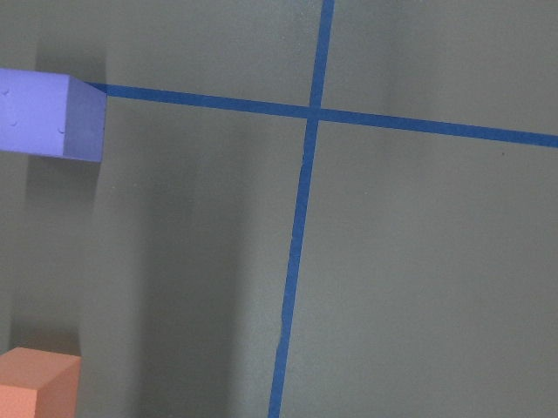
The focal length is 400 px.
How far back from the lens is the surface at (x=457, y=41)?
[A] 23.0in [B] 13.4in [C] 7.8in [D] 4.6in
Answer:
[B]
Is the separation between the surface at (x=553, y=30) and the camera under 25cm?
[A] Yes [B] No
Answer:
[B]
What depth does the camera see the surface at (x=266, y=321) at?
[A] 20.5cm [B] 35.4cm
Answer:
[B]
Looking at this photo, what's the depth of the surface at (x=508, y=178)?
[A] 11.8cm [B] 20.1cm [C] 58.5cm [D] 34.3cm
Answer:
[D]
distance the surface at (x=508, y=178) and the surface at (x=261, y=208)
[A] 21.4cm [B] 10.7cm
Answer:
[A]
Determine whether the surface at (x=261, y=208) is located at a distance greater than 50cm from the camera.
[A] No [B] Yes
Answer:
[A]
